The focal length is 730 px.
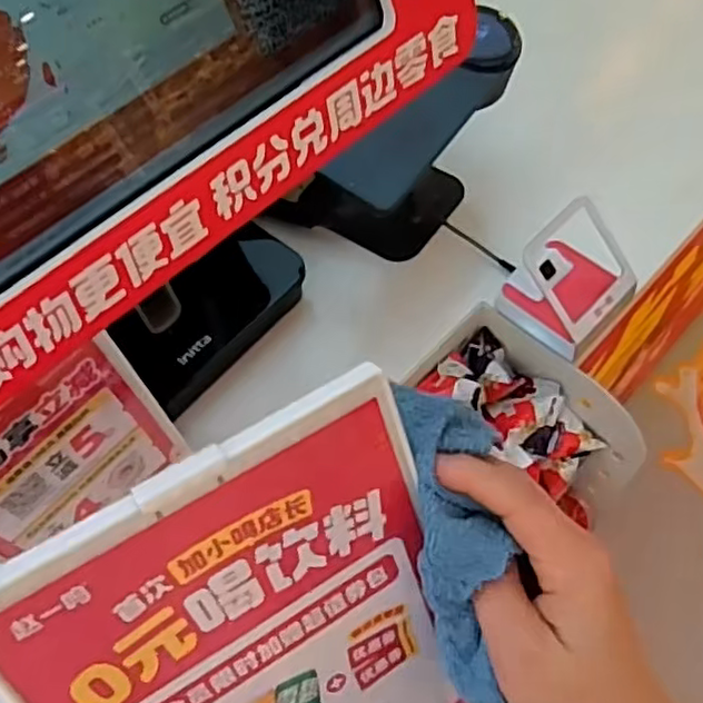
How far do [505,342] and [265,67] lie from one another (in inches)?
15.78

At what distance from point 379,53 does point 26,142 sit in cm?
19.7

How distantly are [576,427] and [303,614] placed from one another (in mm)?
489

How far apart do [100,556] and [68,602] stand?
0.055ft

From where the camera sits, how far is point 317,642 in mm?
280

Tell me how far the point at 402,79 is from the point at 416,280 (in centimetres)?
62.0

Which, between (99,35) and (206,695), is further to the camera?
(99,35)

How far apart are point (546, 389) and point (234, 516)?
1.661 feet

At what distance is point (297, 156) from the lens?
0.404m

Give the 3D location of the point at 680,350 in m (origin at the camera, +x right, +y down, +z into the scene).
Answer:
(0.711, -0.001, 1.569)

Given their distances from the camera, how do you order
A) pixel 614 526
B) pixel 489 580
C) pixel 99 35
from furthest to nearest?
1. pixel 614 526
2. pixel 99 35
3. pixel 489 580

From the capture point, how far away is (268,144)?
1.282 feet

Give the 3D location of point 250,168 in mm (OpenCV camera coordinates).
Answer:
(-54, -98, 389)

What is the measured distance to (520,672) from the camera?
0.853 ft

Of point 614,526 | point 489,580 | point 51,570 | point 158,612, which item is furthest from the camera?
point 614,526

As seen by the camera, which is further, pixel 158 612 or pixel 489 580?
pixel 489 580

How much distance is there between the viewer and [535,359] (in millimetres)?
696

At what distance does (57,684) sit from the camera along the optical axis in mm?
233

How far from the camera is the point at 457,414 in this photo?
0.287 metres

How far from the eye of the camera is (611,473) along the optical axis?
74.2 cm

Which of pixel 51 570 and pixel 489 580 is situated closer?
pixel 51 570

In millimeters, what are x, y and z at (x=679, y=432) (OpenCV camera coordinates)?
(672, 165, 1488)

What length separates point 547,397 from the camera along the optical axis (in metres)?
0.687
